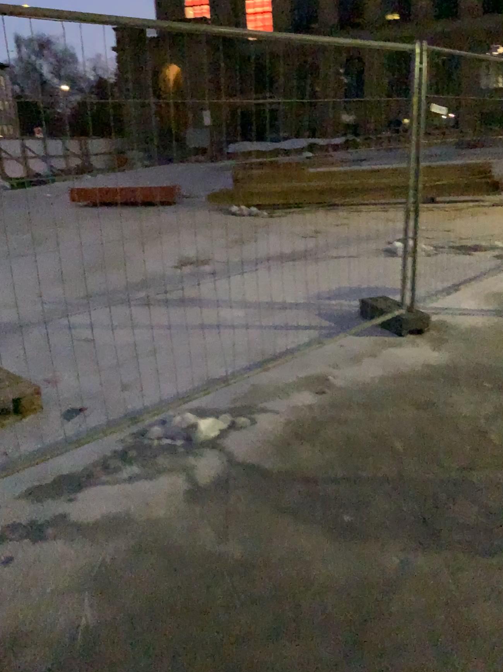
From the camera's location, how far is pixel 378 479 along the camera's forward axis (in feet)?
8.90

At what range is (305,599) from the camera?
2.04m

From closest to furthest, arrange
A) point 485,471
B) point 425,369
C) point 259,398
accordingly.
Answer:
point 485,471 < point 259,398 < point 425,369

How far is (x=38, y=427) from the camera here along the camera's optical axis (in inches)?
128

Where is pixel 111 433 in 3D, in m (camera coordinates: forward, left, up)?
(3.19, 0.72, -0.50)

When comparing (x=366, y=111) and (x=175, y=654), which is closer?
(x=175, y=654)

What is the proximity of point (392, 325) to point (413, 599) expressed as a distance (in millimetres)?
2688

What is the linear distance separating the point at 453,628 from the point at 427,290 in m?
3.19

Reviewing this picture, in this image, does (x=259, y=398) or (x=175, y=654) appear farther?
(x=259, y=398)

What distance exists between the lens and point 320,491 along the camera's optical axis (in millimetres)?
2652

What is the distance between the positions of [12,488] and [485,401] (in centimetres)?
249

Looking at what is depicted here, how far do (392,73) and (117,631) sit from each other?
3.48 metres

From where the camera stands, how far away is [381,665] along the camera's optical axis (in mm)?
1774

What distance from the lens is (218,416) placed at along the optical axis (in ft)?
11.2

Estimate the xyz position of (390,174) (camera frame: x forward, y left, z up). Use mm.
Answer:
(4083, -916, 1065)

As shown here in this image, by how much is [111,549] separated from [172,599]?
38 centimetres

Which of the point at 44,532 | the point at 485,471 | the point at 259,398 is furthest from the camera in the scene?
the point at 259,398

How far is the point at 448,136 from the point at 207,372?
2502mm

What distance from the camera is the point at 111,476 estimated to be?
2.84 meters

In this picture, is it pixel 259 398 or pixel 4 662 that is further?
pixel 259 398

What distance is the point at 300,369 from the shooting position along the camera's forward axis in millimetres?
3981

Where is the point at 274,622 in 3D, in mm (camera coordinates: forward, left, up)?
(1948, -71, -900)

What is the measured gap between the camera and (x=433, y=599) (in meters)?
2.01
